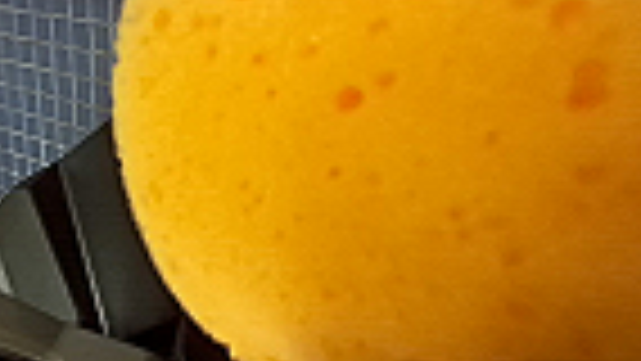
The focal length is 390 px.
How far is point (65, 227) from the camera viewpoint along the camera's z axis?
465 millimetres

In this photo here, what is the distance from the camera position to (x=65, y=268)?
45.0cm

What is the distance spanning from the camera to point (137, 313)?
42.2 cm

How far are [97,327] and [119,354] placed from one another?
18.9 centimetres

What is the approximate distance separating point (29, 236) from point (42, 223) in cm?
3.2

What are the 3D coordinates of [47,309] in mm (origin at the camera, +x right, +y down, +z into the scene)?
(-339, 160, 459)

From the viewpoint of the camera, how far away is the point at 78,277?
0.457 m

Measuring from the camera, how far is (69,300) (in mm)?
445

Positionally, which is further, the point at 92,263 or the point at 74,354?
the point at 92,263

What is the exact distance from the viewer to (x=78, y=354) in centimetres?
28.9

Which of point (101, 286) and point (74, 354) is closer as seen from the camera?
point (74, 354)

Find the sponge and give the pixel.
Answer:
(404, 160)

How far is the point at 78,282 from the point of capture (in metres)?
0.456

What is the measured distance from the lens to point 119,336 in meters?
0.440

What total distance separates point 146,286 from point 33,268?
0.180 meters

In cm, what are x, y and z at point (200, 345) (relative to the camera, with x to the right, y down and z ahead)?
(-10.5, 14.4, 33.5)

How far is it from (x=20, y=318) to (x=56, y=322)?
0.026m
